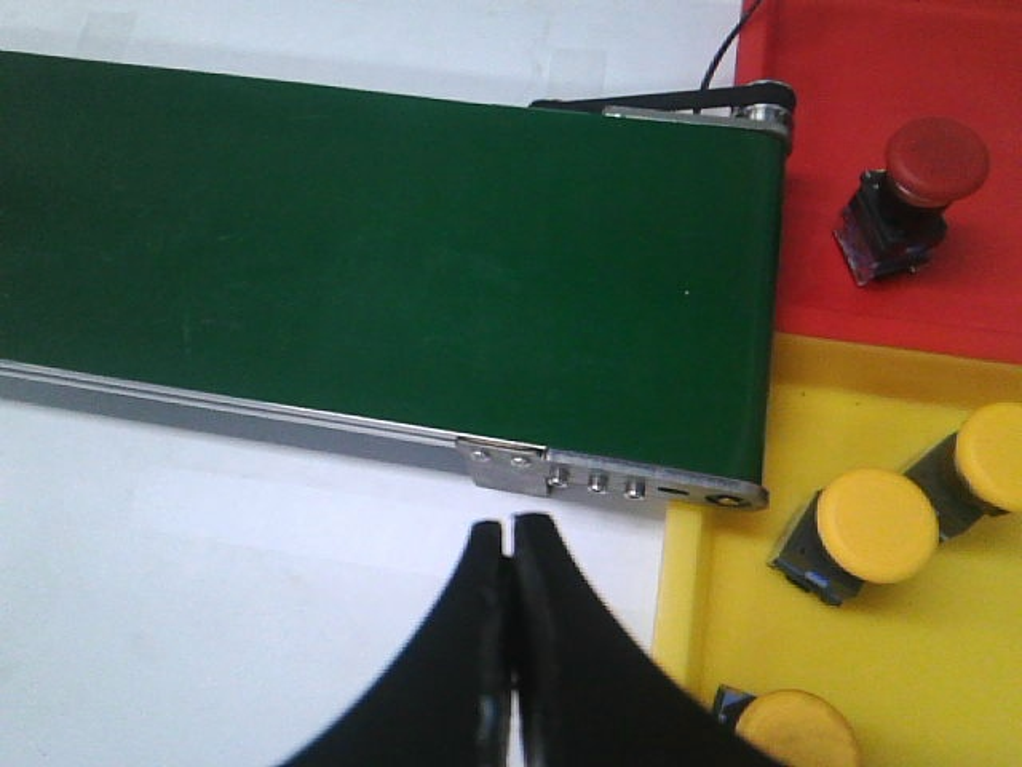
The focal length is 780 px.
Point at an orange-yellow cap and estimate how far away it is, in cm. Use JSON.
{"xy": [792, 726], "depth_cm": 24.2}
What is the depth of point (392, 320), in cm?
31.1
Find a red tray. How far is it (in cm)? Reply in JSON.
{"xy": [871, 64], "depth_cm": 41.8}
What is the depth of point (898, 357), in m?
0.334
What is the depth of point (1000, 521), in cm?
33.1
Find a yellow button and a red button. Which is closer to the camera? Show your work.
Yellow button: pixel (874, 515), depth ≈ 26.3 cm
Red button: pixel (938, 160), depth ≈ 30.9 cm
Compare the depths: 26.3 < 30.9
Answer: yellow button
